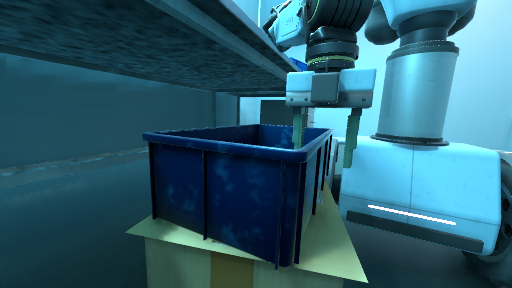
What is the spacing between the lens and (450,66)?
0.492 meters

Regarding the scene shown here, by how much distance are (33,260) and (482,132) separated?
157.36 inches

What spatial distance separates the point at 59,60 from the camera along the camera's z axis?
3.484 ft

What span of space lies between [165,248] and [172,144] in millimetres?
121

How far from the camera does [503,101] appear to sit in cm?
227.3

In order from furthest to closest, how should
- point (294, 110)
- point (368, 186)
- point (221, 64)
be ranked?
point (221, 64) > point (368, 186) > point (294, 110)

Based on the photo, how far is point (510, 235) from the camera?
0.493m

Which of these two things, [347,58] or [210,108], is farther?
[210,108]

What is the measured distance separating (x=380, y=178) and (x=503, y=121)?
321.2 centimetres

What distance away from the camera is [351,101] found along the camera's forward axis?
9.48 inches

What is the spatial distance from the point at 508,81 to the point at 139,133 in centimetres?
412.0

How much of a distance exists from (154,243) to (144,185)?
1039mm

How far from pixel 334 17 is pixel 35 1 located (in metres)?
0.786

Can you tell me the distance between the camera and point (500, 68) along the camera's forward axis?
2.250 metres

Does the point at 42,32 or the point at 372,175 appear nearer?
the point at 372,175

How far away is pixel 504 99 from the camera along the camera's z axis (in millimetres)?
2268

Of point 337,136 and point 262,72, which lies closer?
point 262,72

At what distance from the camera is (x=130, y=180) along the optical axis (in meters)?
1.169

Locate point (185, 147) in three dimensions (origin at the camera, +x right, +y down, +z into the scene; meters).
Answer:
(-0.076, 0.004, 0.202)

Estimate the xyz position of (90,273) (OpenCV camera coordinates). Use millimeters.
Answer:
(-443, 347, 503)

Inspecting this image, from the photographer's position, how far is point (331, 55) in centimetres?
23.9

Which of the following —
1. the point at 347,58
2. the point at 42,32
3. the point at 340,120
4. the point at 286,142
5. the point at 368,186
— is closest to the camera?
the point at 347,58

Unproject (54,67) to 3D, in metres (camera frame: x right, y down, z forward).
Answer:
(-1.219, -0.463, 1.136)
